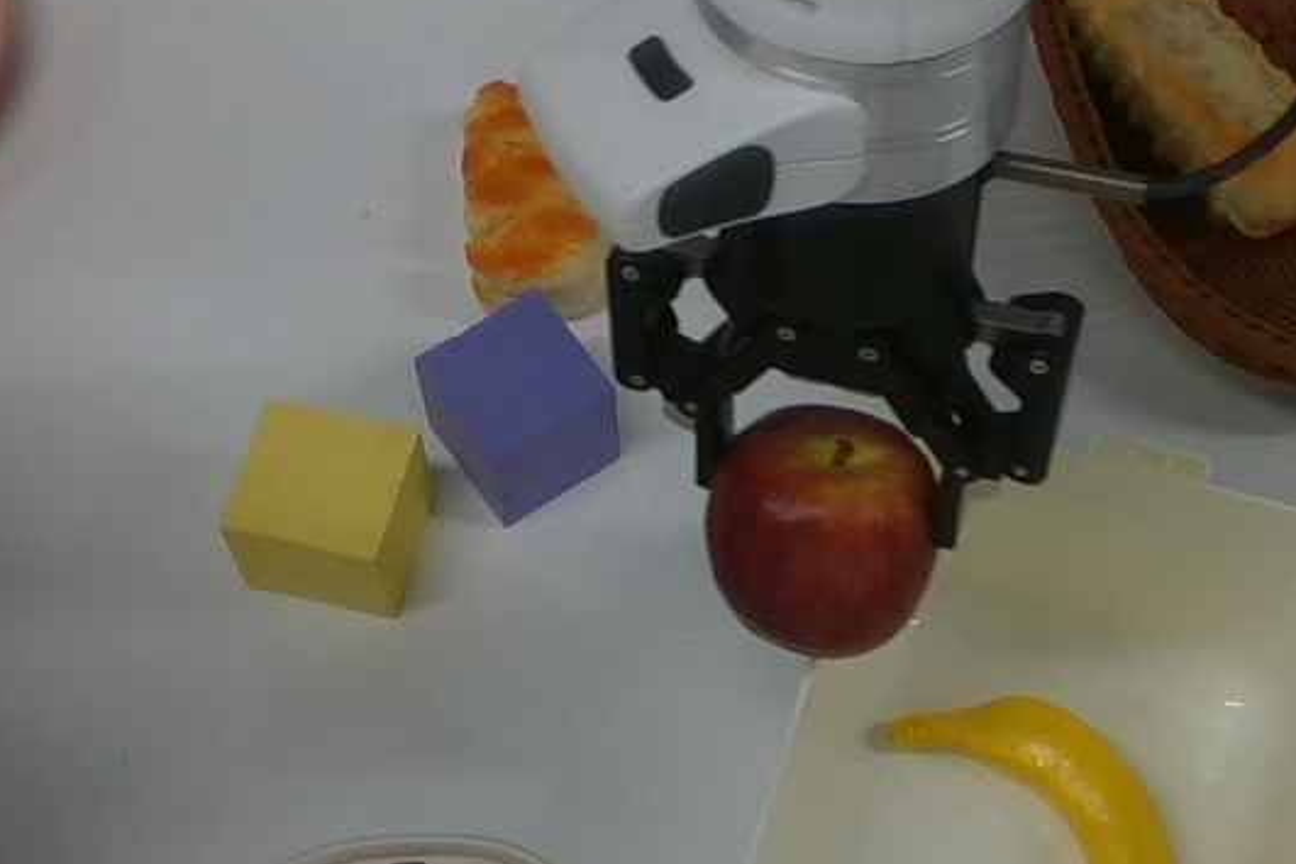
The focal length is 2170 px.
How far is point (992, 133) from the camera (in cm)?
55.7
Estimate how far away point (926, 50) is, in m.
0.52
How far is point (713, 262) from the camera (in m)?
0.64
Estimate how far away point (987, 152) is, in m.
0.56
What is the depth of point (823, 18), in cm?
51.1
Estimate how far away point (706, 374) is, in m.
0.67
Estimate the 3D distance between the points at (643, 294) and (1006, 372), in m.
0.11
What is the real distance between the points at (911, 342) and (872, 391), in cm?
2.1
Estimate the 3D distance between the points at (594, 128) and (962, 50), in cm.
9.2
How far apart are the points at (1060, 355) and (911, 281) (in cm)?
6.1
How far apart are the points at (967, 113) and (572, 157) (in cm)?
9.9
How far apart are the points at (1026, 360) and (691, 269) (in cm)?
10.4
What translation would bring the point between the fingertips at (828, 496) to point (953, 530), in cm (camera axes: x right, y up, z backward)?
4.0, -1.1, 1.8
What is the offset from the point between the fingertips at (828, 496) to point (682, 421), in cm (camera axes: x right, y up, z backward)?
-4.8, 2.4, 1.9
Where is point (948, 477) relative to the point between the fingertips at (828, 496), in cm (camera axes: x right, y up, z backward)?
3.7, 0.5, 4.5
